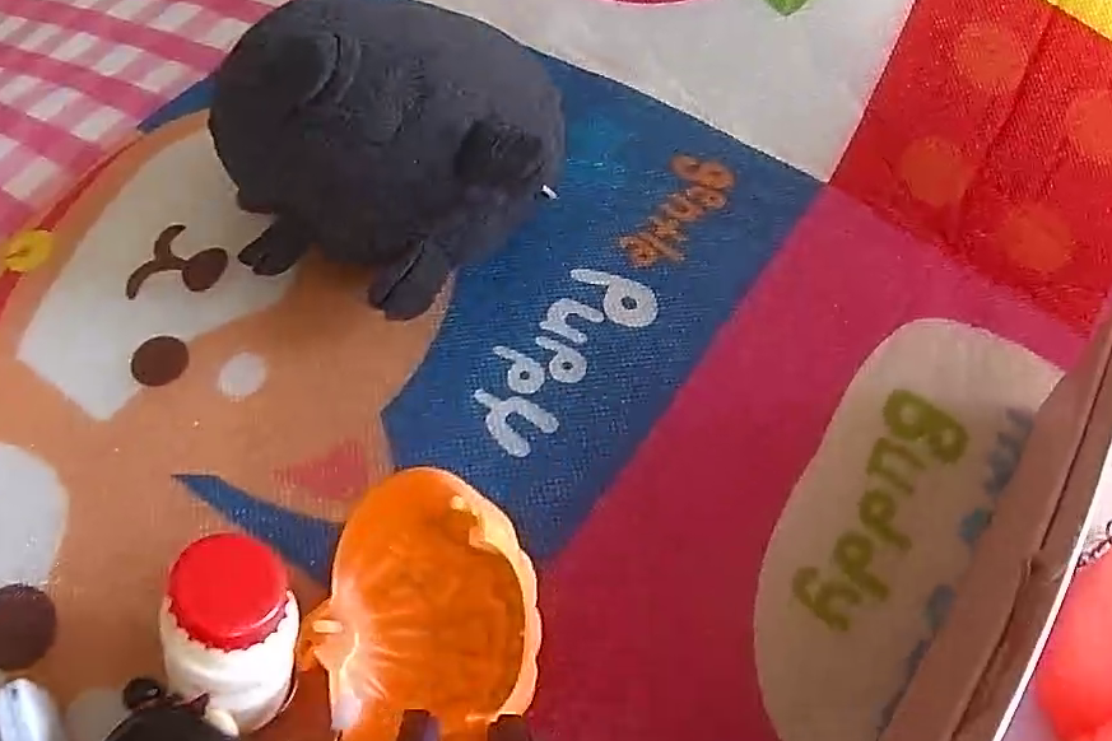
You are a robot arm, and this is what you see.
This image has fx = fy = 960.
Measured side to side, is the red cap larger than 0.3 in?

yes

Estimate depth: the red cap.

Around 6.3 in.

